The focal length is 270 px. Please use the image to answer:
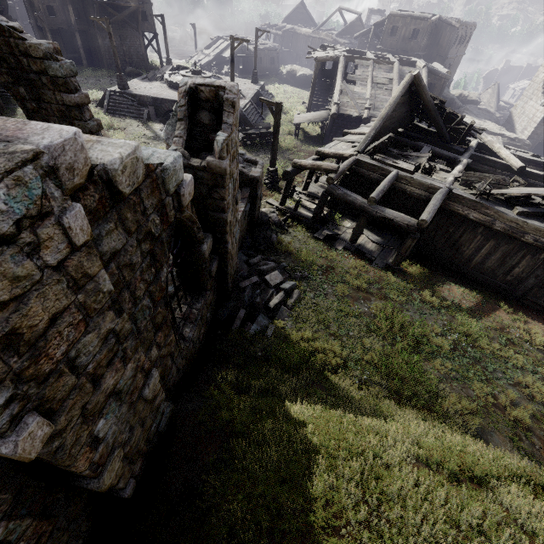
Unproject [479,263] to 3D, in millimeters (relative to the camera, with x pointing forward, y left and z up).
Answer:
(12578, -9610, 373)

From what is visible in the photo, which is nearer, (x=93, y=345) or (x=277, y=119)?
(x=93, y=345)

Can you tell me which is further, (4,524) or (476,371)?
(476,371)

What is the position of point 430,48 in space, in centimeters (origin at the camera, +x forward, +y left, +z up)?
(3042, -1773, 2496)

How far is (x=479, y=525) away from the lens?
3396mm

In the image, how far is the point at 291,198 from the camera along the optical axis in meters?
15.0

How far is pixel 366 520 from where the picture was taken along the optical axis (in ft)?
11.1

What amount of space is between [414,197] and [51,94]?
51.3ft

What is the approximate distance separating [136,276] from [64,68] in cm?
1104

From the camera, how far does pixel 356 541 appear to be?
3.23 metres

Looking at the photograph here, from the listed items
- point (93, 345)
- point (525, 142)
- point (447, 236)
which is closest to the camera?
point (93, 345)

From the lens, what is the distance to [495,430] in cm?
736

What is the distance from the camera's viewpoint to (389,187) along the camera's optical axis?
43.8 feet

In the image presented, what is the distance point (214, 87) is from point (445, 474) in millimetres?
8103

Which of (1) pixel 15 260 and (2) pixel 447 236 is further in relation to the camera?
(2) pixel 447 236

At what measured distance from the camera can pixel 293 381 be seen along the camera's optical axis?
270 inches

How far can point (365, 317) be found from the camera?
9805mm

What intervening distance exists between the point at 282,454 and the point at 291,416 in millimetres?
913

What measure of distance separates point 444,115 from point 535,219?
811 centimetres

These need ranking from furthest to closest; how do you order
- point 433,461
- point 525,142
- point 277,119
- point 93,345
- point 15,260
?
point 525,142 → point 277,119 → point 433,461 → point 93,345 → point 15,260

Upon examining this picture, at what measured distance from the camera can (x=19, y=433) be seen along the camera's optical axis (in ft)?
5.92

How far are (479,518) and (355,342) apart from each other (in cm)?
543

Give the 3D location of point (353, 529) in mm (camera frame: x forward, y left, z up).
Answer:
(3281, -979, -3102)
